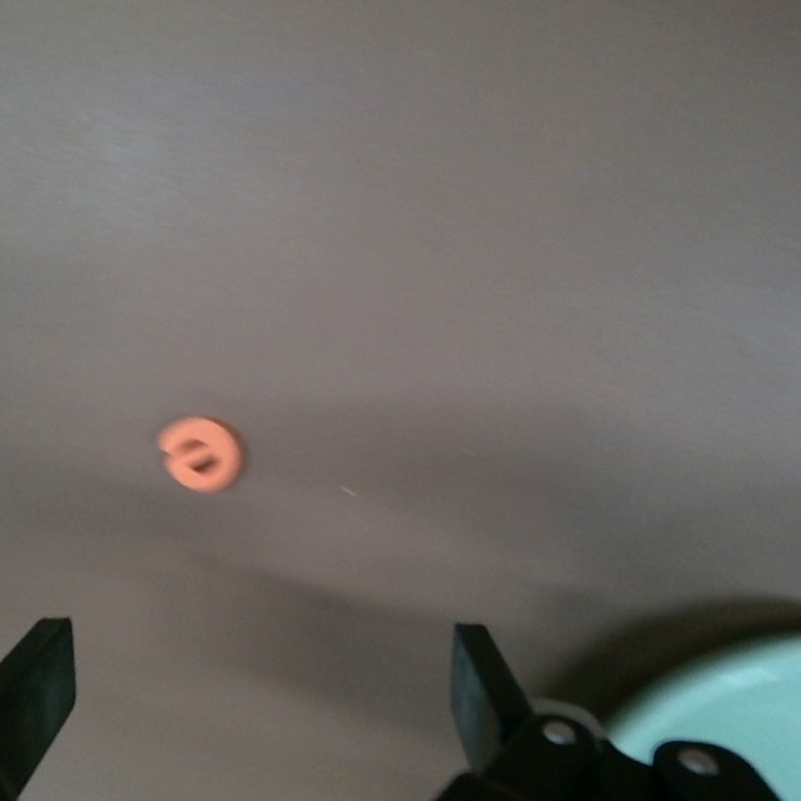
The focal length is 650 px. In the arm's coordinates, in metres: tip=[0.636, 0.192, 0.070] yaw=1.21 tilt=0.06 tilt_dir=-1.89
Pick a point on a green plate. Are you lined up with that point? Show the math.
Green plate: pixel (750, 721)
Spot straight below the gripper: (292, 542)
Offset right in the image ≈ 0.162 m
Offset up in the image ≈ -0.062 m
Image right, in the arm's axes = (cos(yaw), sin(yaw)) = (cos(1.21), sin(1.21)) = (0.353, 0.936)
Image up, in the arm's axes = (-sin(yaw), cos(yaw)) = (-0.936, 0.353)
Move = offset right × image right + offset up × image up = 0.162 × (0.353, 0.936) + (-0.062) × (-0.936, 0.353) = (0.115, 0.130) m
Target = tip + move = (0.636, 0.192) + (0.115, 0.130) = (0.751, 0.322) m
Distance to move = √(0.115² + 0.130²) = 0.174 m
Lined up (within 0.02 m)? 0.174 ≥ 0.02, so no
